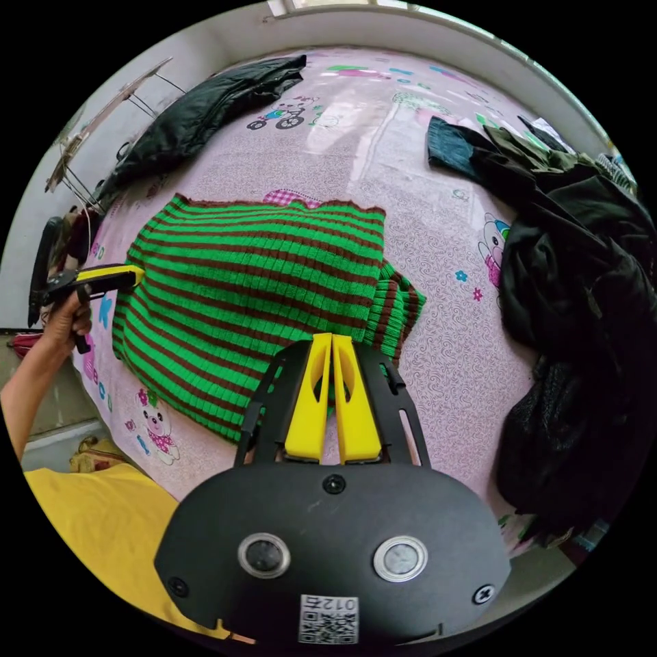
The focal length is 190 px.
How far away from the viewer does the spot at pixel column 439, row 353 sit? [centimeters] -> 20.9cm
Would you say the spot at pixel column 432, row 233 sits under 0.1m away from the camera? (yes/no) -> no
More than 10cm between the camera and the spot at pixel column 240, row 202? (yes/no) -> yes
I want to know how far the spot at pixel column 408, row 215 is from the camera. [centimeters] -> 22.7cm
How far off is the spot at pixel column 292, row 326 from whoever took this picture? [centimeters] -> 18.8cm
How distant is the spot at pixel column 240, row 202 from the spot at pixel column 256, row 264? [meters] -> 0.171m
